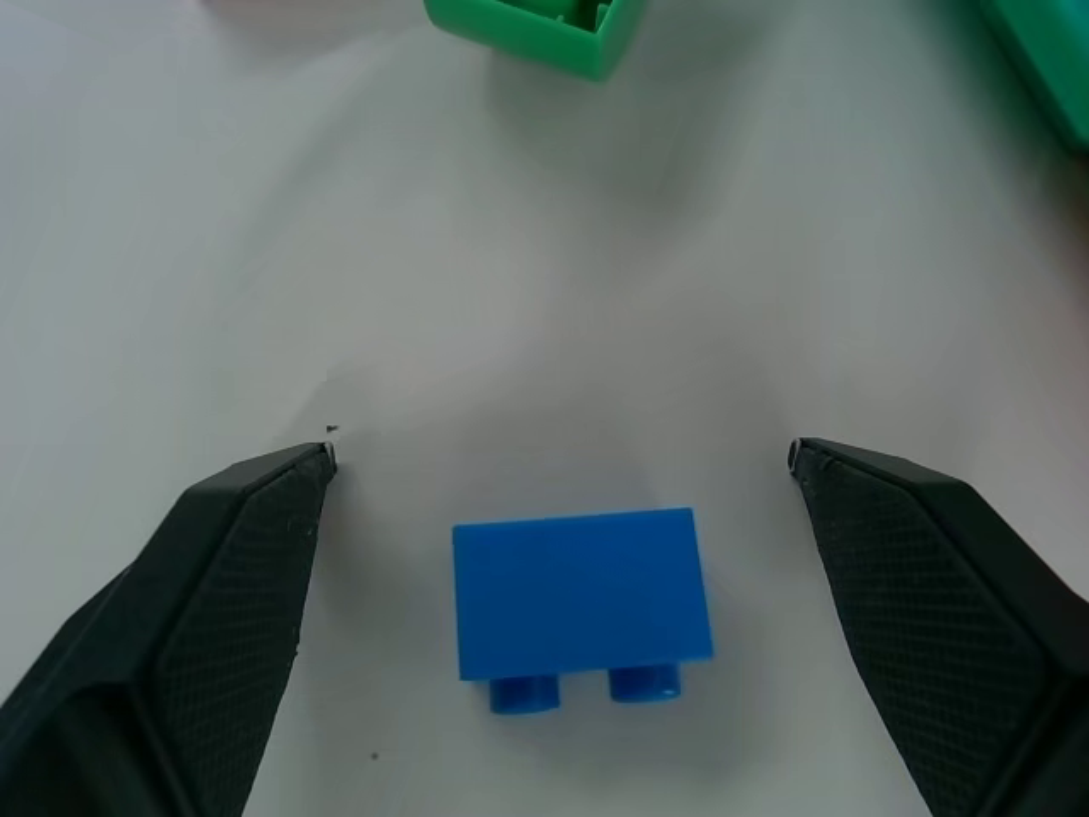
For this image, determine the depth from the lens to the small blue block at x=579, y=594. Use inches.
3.1 in

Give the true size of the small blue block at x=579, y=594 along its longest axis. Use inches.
1.2 in

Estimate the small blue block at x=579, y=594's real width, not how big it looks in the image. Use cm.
1.8 cm

